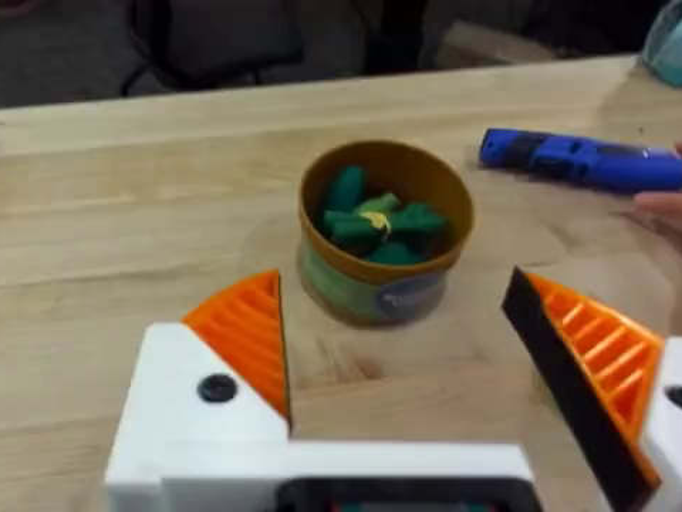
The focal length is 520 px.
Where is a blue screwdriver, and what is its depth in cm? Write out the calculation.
Location: (627, 169)
Opposite edges: (586, 186), (593, 139)
Size in pixels = √((593 − 586)² + (186 − 139)²) = 48 px
Real size ≈ 5.1 cm
Depth = focal length × real size ÷ size in pixels = 520 × 5.1 ÷ 48 = 55.2 cm
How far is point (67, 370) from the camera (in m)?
0.484
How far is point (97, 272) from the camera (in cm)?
50.4
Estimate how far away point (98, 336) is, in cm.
49.5
